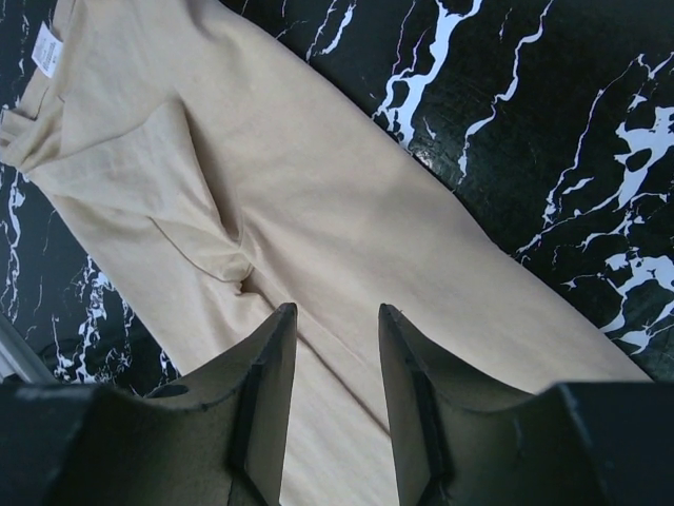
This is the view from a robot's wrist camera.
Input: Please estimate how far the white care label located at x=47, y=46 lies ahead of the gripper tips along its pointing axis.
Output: roughly 25.2 cm
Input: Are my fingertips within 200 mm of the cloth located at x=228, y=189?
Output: yep
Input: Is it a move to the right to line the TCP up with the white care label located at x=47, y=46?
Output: nope
